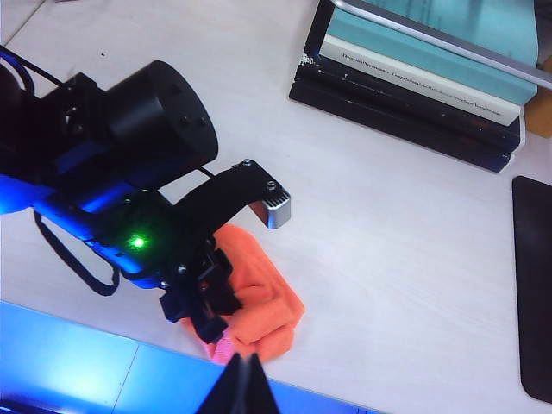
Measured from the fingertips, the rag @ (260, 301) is ten inches away.
